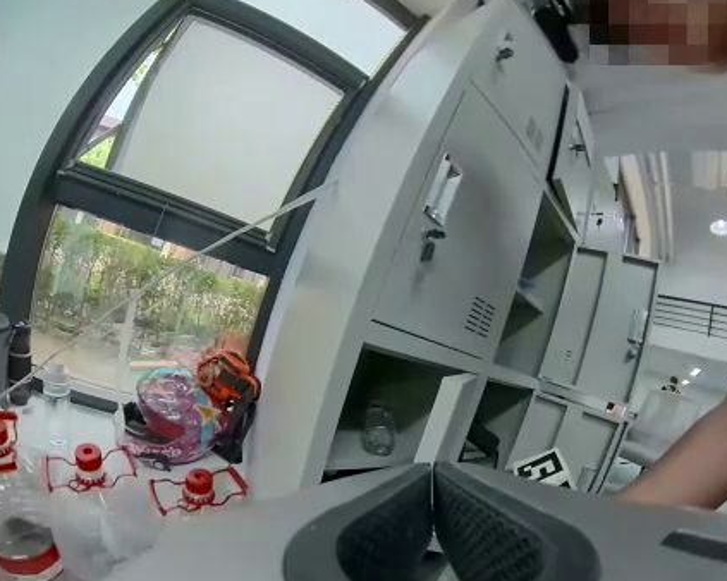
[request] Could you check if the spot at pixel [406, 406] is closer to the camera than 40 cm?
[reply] no
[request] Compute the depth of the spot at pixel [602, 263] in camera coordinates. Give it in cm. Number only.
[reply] 55
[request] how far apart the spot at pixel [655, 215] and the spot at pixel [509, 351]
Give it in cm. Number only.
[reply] 601
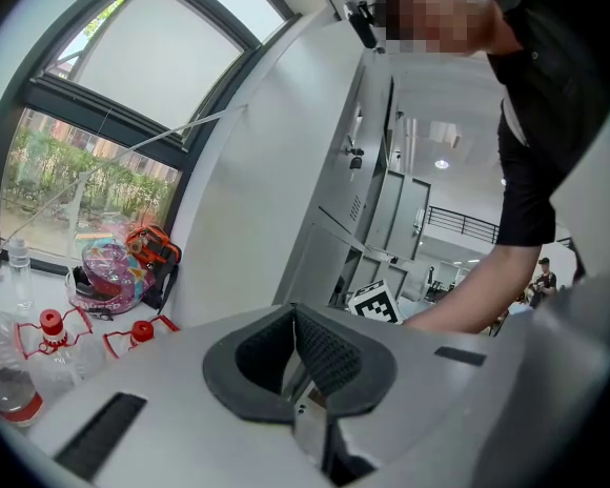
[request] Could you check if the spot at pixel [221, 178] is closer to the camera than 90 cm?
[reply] yes
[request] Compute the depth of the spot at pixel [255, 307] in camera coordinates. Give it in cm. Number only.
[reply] 27
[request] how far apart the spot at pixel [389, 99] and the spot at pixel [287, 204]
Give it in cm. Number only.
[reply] 75
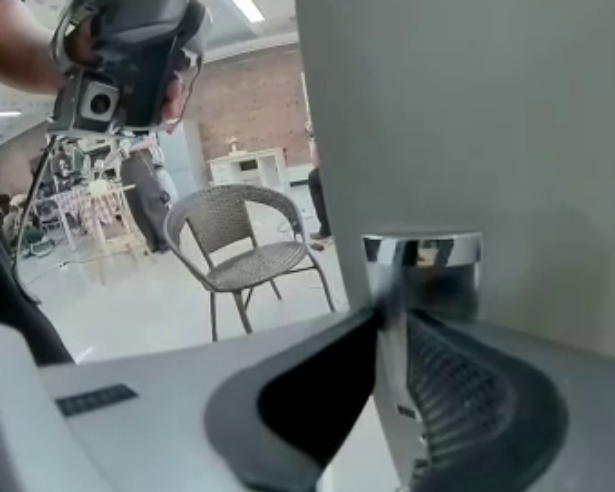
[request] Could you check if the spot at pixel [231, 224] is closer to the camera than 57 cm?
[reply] no
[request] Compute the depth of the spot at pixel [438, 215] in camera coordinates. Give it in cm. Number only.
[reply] 9
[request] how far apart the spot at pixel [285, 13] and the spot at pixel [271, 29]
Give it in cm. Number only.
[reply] 38
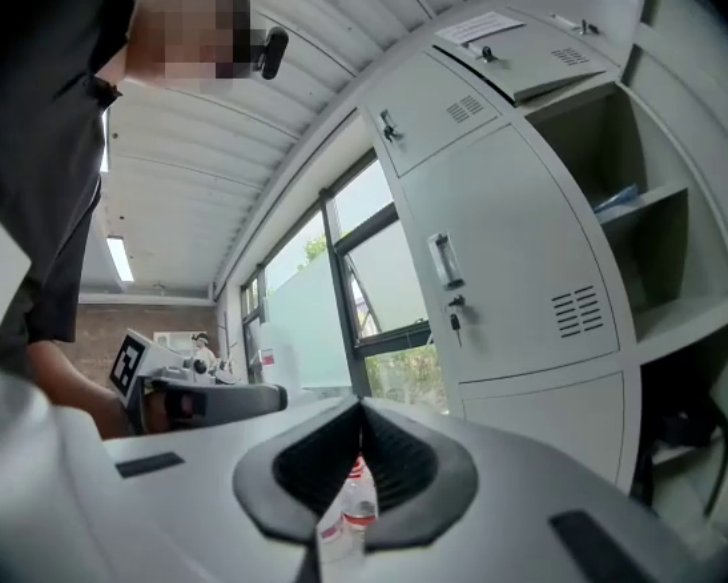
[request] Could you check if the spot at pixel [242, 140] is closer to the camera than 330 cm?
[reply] yes
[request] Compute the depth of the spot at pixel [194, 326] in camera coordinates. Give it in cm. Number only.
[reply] 343
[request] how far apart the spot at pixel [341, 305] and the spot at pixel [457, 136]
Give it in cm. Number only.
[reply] 136
